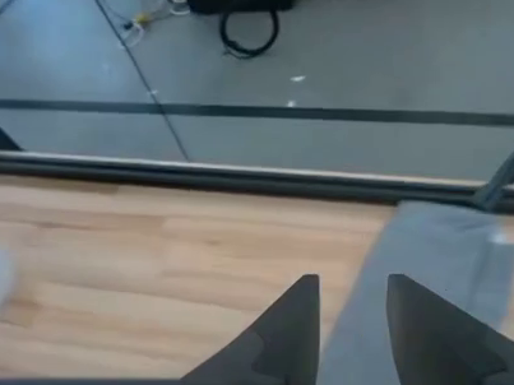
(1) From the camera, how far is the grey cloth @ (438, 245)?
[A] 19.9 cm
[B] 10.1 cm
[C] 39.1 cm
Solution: C
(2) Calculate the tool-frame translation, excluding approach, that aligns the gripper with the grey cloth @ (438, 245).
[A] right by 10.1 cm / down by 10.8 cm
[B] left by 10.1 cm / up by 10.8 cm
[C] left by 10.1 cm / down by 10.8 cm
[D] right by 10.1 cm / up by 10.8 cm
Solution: A
